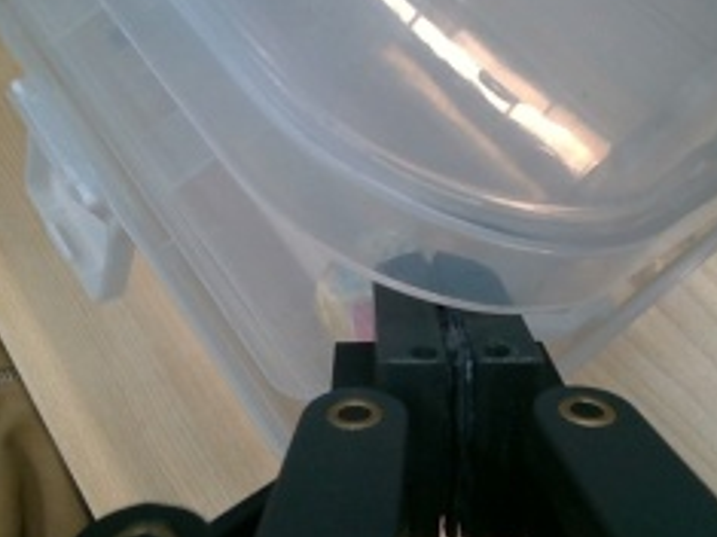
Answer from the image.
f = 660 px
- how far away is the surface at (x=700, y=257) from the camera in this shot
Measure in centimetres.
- 26.0 cm.
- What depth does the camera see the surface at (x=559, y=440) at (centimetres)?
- 6.6 cm.
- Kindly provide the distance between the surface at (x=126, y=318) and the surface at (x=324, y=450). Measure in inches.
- 10.0 in.
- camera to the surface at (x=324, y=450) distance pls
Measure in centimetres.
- 6.6 cm.
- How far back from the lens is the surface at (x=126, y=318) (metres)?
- 0.301 m.
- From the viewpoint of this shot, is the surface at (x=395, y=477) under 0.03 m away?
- No.
